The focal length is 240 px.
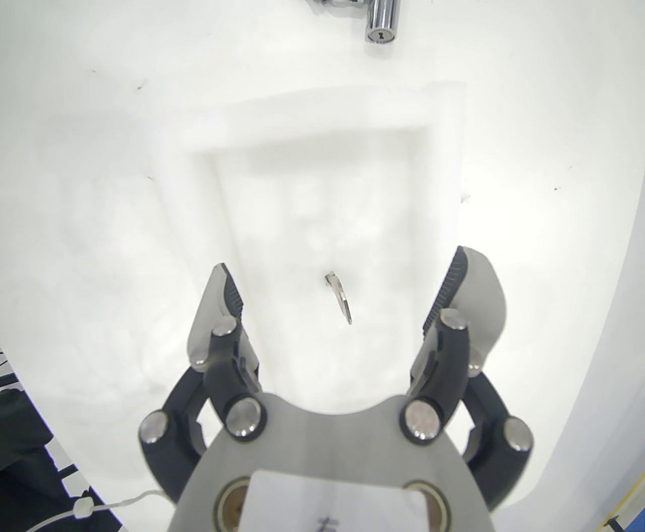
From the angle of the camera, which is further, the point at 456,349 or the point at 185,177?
the point at 185,177

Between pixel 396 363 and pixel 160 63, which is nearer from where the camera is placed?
pixel 160 63

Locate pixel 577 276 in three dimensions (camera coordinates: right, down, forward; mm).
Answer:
(222, 17, 207)

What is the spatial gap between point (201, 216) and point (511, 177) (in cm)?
22.7

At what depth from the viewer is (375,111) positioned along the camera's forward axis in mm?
158

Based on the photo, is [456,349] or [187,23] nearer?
[456,349]

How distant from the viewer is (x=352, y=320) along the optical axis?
0.681 feet

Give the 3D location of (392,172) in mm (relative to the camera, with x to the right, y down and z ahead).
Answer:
(47, -60, 171)

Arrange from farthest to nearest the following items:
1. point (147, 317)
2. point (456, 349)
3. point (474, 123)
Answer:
point (147, 317), point (474, 123), point (456, 349)

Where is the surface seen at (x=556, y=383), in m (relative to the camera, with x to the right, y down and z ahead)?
(0.246, 0.134, 0.248)

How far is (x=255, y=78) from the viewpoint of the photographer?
5.82 inches

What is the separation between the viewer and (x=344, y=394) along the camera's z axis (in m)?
0.23

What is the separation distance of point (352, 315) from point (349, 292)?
0.071 ft

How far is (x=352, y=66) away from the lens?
14.9 cm

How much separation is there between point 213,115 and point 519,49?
8.10 inches

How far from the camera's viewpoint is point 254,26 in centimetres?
13.9

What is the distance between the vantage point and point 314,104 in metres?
0.15

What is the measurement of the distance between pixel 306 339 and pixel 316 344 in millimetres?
10

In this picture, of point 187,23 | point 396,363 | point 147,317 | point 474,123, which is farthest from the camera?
point 396,363

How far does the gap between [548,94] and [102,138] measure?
30.6 cm

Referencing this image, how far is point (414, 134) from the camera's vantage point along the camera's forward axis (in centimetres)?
16.4

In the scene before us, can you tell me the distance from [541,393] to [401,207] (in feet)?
0.87

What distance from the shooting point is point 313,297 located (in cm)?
19.8
